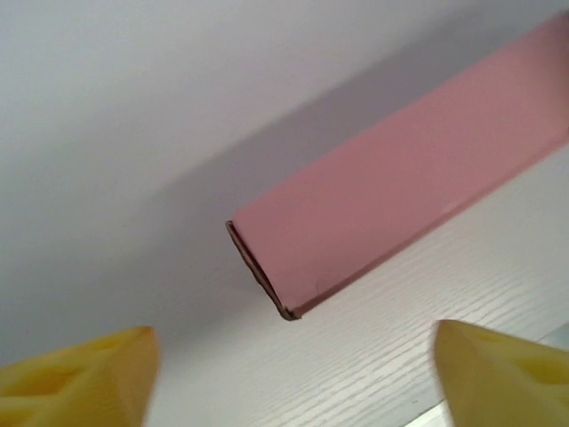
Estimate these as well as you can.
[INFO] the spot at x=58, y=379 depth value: 7.3 centimeters.
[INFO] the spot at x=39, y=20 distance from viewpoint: 23.8 centimeters.
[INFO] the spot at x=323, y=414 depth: 20.3 centimeters.
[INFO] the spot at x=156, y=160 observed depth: 22.4 centimeters.
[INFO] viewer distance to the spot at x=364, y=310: 21.2 centimeters.
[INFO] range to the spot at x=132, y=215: 21.9 centimeters.
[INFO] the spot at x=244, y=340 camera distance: 20.9 centimeters.
